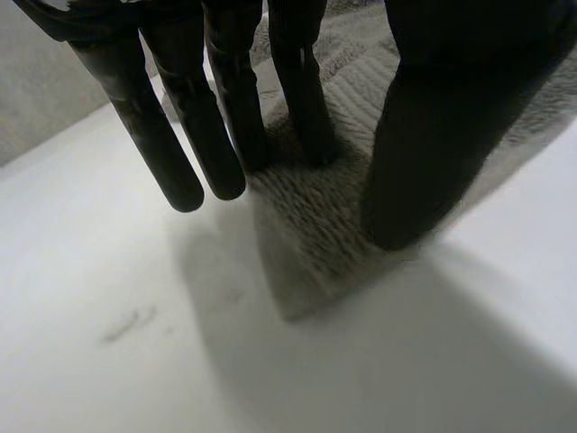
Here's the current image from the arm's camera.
**Question:** How far back from the lens is pixel (480,241) (meters)? Format: JSON
**Answer:** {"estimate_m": 0.116}

**Question:** If I'm looking through this camera, how far away is pixel (123,403) (meters)? Format: JSON
**Answer:** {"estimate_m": 0.122}

**Question:** Give me the depth of pixel (545,360). Use meters. Format: JSON
**Answer:** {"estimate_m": 0.089}

**Question:** distance from camera to pixel (386,383) (meters)? Format: JSON
**Answer:** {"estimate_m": 0.096}

**Question:** What's the range from the camera to pixel (166,228) (meters)? Format: JSON
**Answer:** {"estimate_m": 0.197}

**Question:** Which sits further from the lens, pixel (554,282) or pixel (117,278)? Format: JSON
**Answer:** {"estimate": "pixel (117,278)"}

